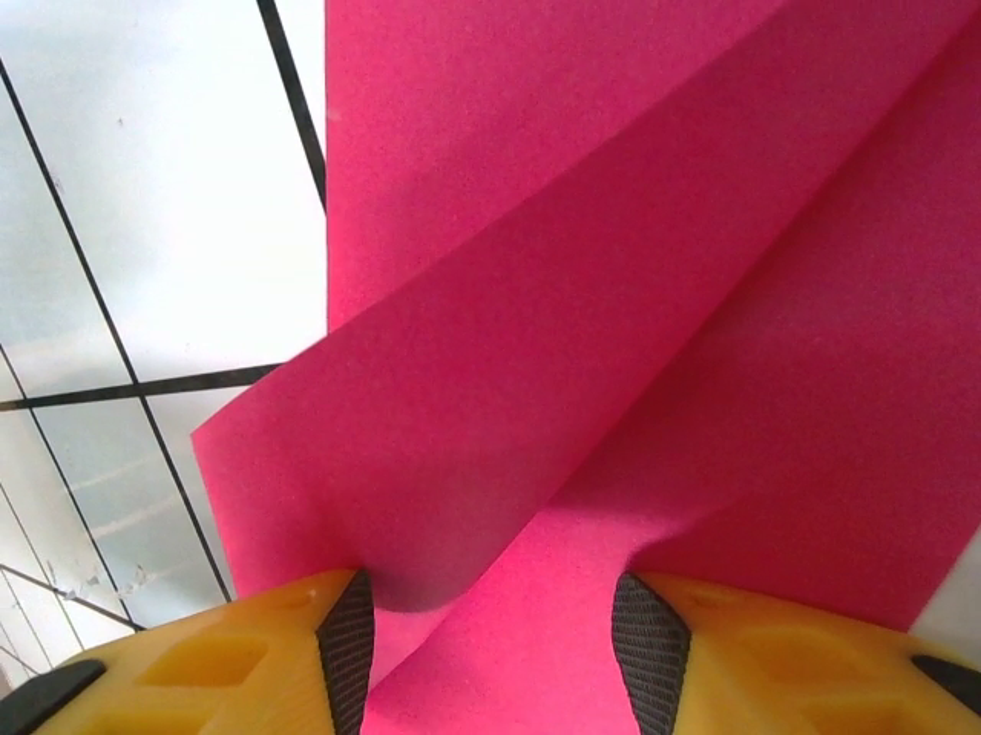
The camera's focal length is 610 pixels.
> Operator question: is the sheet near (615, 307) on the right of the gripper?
yes
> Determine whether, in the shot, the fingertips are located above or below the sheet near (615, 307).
below
